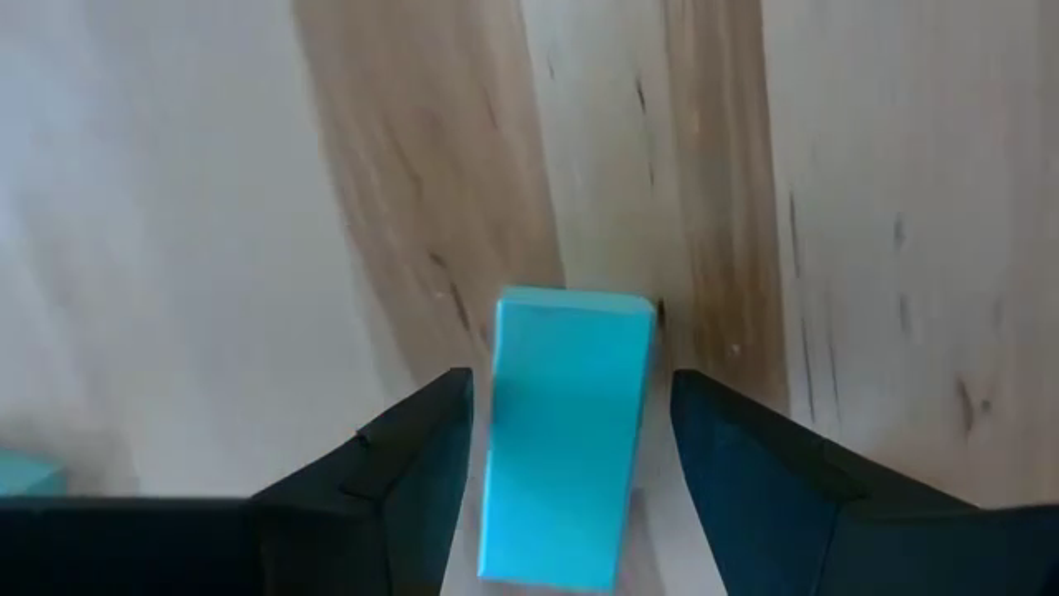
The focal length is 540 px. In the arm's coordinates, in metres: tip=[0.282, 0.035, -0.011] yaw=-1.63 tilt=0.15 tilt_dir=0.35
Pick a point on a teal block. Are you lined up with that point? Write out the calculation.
Teal block: pixel (563, 437)
Where the gripper would land: (583, 396)
Offset right in the image ≈ -0.005 m
Offset up in the image ≈ -0.004 m
Image right, in the arm's axes = (cos(yaw), sin(yaw)) = (cos(-1.63), sin(-1.63)) = (-0.059, -0.998)
Image up, in the arm's axes = (-sin(yaw), cos(yaw)) = (0.998, -0.059)
Move = offset right × image right + offset up × image up = -0.005 × (-0.059, -0.998) + (-0.004) × (0.998, -0.059) = (-0.004, 0.005) m
Target = tip + move = (0.282, 0.035) + (-0.004, 0.005) = (0.278, 0.040) m
Length of the move = √((-0.004)² + 0.005²) = 0.006 m
Lined up (within 0.02 m)? 0.006 < 0.02, so yes
